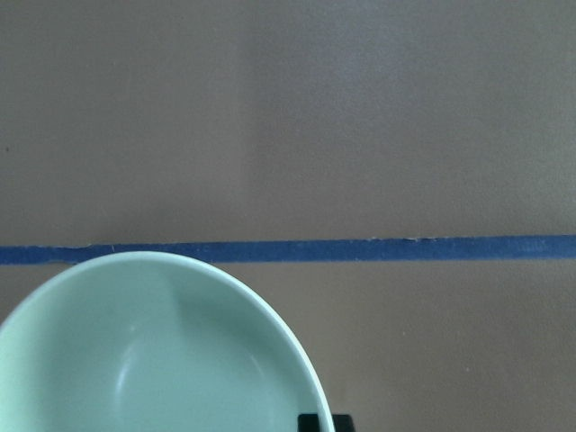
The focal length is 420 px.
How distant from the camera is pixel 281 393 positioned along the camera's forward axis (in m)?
0.183

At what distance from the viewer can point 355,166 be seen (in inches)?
7.67

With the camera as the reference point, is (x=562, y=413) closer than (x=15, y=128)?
Yes

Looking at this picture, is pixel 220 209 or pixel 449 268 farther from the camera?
pixel 220 209

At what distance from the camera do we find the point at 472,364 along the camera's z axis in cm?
17.6

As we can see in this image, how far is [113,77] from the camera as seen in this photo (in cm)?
22.1

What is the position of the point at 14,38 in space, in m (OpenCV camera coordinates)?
(-0.155, -0.100, 0.235)

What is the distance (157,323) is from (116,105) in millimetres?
116

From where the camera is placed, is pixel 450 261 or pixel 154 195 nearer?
pixel 450 261

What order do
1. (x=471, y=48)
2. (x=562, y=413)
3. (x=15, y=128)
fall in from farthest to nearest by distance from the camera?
(x=15, y=128) → (x=471, y=48) → (x=562, y=413)

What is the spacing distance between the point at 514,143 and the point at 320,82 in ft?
0.304

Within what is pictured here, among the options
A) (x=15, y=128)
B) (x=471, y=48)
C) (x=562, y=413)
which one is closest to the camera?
(x=562, y=413)

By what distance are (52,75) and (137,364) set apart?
0.161 m

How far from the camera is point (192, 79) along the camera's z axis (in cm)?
21.4

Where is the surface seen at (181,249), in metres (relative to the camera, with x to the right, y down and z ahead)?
(-0.053, 0.017, 0.203)

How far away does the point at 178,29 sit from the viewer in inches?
8.60

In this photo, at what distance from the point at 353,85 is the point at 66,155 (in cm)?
15.3

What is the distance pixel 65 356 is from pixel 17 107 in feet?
0.465

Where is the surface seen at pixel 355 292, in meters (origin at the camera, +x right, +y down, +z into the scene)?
(0.030, 0.035, 0.188)

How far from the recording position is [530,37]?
18.9 centimetres

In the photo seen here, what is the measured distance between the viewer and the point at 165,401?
7.28 inches

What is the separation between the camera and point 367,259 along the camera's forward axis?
0.189 m

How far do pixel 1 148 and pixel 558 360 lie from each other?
0.954 feet
